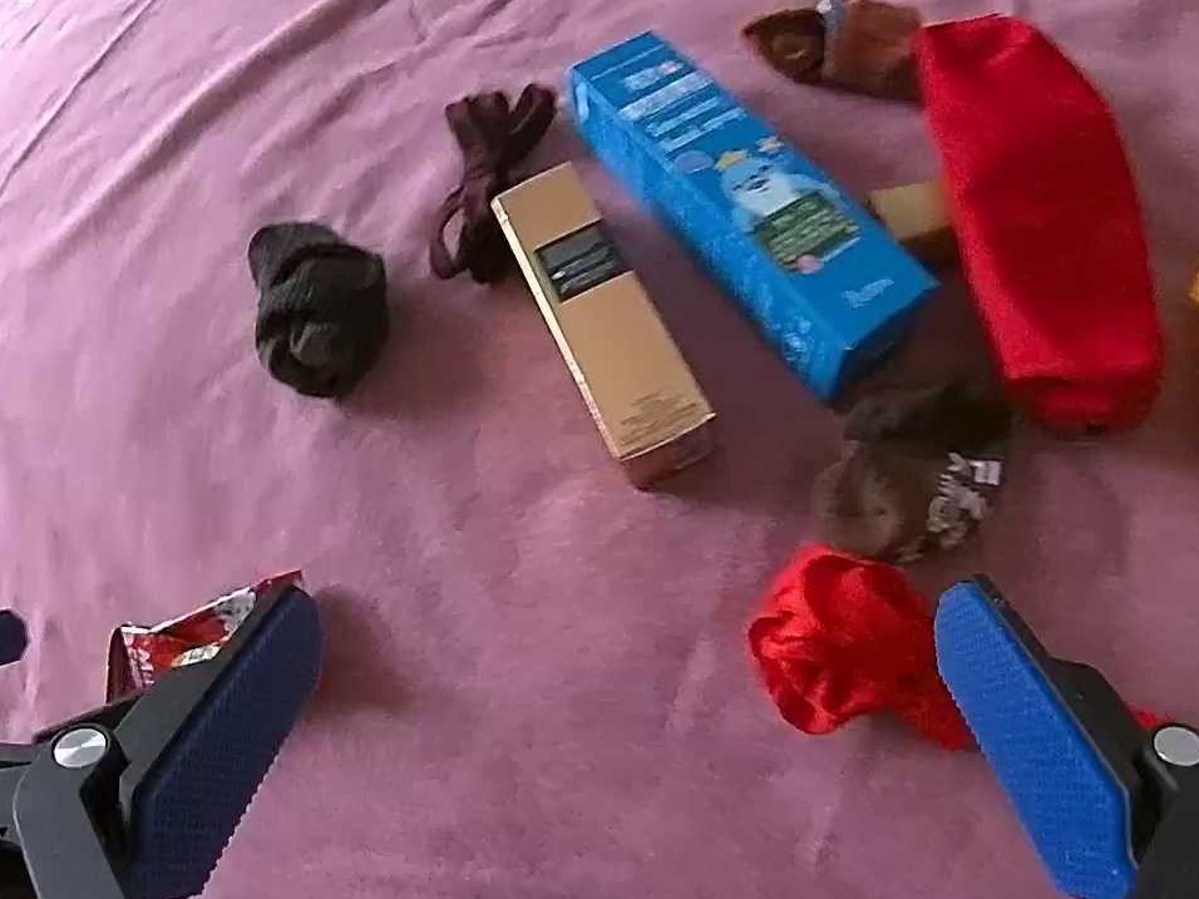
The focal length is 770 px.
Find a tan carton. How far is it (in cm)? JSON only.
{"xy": [606, 325], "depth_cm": 26.7}
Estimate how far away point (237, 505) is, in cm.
29.2
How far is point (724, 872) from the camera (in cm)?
21.6
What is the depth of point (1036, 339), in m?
0.234
